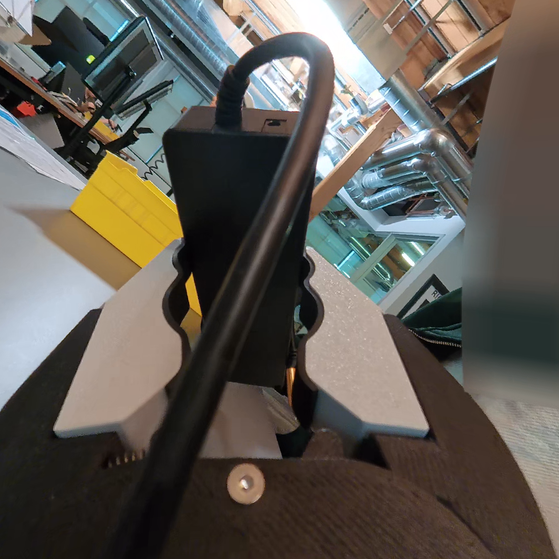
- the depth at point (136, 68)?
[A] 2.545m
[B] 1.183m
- [B] 1.183m
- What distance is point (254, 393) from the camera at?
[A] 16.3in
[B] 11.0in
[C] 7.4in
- [A] 16.3in
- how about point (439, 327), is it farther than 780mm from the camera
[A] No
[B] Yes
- [A] No
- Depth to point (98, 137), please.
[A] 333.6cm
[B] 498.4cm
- [A] 333.6cm
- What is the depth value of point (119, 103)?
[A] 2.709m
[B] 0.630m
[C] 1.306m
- [C] 1.306m
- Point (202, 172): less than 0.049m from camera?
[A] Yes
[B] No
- [B] No
